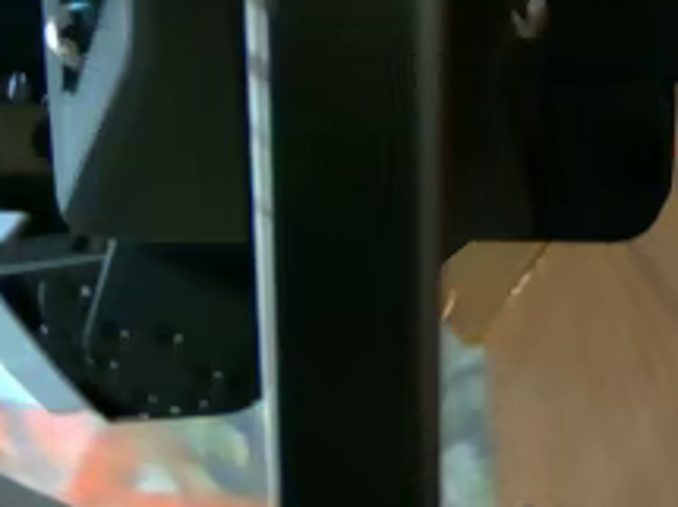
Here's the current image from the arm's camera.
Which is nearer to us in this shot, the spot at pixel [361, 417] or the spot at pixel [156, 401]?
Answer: spot at pixel [361, 417]
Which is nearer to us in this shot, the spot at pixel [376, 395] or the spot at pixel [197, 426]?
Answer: spot at pixel [376, 395]
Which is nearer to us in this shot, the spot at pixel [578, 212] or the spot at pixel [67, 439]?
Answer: spot at pixel [578, 212]
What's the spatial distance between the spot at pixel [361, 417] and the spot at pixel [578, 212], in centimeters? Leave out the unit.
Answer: 6.6
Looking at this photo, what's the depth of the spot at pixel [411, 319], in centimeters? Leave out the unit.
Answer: 7.6
